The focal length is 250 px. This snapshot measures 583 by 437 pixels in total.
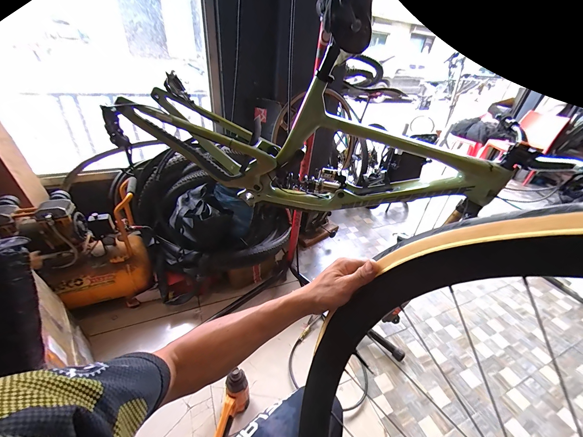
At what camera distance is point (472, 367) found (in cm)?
116.9

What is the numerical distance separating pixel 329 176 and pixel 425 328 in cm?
108.3

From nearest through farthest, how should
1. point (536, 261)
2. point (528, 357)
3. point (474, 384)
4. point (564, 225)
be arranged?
1. point (564, 225)
2. point (536, 261)
3. point (474, 384)
4. point (528, 357)

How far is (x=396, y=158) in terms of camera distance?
6.356ft

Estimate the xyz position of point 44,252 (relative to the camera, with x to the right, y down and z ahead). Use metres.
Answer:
(-1.083, 0.149, 1.084)

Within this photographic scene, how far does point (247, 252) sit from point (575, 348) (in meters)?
1.81

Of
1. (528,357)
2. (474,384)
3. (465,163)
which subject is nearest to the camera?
(465,163)

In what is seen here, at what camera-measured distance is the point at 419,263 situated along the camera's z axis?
1.011 feet

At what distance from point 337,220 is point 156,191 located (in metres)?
1.33

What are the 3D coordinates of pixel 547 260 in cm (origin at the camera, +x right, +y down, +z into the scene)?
(25.2, 4.1, 24.5)

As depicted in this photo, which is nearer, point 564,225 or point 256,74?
point 564,225

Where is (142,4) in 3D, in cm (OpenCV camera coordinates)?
(-61.4, -88.2, 102.0)

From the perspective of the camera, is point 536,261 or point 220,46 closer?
point 536,261

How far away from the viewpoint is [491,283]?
5.350ft

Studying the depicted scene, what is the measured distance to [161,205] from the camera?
4.116 ft

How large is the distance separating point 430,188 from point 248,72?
1.01m

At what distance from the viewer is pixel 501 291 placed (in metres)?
1.58

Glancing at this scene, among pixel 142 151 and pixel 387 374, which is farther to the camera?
pixel 142 151

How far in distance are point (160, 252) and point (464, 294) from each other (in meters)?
1.78

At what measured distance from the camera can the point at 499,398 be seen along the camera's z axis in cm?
110.1

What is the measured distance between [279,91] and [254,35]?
0.28 meters

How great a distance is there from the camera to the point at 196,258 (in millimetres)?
1195

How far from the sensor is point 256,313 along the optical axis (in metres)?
0.39
